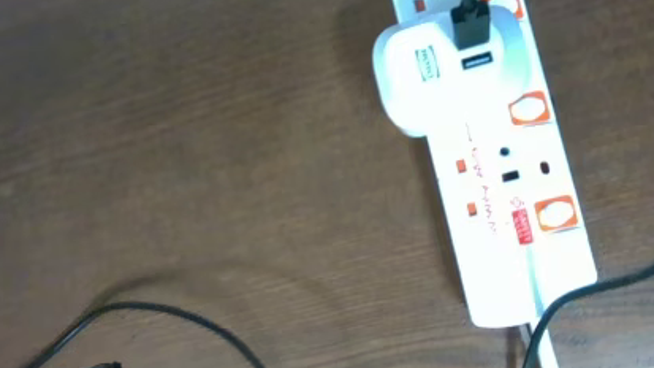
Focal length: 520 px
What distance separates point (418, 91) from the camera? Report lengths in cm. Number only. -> 23.1
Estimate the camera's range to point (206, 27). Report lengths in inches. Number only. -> 12.7
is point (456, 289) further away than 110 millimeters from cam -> yes
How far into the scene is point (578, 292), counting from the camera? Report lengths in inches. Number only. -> 9.5
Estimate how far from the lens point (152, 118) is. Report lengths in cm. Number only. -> 32.6
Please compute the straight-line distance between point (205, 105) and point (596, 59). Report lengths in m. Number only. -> 0.225
